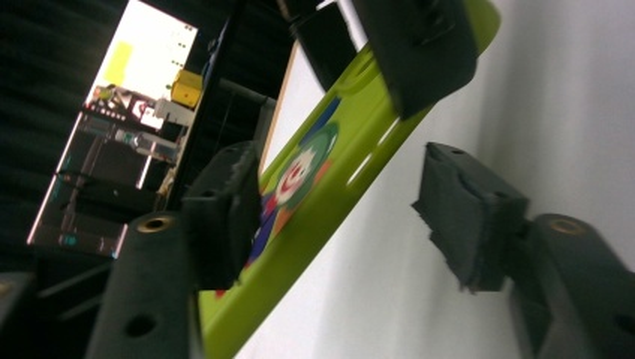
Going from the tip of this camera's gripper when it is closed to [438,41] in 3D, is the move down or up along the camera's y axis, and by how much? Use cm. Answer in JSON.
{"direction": "up", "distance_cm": 3.8}

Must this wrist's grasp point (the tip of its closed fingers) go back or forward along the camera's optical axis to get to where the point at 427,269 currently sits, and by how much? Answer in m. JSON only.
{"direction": "forward", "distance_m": 0.059}

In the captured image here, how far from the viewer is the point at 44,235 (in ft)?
4.377

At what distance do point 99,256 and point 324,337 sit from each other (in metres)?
1.531

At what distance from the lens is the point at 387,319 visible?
0.183m

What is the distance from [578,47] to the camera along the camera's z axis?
0.137 m

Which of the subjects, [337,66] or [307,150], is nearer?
[307,150]

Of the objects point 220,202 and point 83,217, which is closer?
point 220,202

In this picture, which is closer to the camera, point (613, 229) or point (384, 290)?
point (613, 229)

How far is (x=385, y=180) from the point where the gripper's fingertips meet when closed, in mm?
120

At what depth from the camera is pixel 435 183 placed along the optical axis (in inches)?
3.84

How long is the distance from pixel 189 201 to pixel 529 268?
0.079 metres

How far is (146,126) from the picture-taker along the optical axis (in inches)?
61.92

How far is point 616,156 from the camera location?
0.373 feet

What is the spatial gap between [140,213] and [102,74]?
0.817 metres

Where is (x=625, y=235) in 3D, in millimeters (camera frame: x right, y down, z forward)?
(100, 18, 105)

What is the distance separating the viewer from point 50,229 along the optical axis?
134.5 cm

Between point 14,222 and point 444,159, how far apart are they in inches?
85.52

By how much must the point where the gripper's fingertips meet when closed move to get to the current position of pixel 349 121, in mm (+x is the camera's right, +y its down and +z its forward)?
(1, -22, 1)

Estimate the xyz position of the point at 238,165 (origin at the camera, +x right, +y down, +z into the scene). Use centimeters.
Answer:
(-2.2, -0.4, 9.3)

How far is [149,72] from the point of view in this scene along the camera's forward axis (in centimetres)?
161.1

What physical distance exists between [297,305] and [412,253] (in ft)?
0.444

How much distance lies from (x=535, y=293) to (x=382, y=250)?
137 mm

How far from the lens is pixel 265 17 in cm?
234.1

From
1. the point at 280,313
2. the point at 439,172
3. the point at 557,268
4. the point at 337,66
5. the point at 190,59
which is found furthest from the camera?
the point at 190,59

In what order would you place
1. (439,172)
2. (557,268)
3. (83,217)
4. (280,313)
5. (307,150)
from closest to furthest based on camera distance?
(557,268) → (439,172) → (307,150) → (280,313) → (83,217)

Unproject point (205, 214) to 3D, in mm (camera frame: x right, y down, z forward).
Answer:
(-26, 8, 76)
